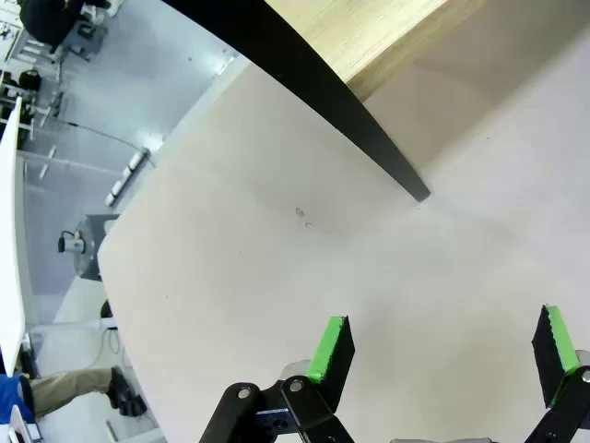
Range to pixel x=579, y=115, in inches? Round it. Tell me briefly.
From the viewpoint of this photo, pixel x=579, y=115 is 7 inches away.
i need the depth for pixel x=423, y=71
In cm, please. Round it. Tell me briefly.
Seen from the camera, pixel x=423, y=71 lies at a depth of 23 centimeters.
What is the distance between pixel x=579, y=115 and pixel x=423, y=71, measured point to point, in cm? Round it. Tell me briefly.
Pixel x=579, y=115 and pixel x=423, y=71 sit about 14 centimeters from each other.
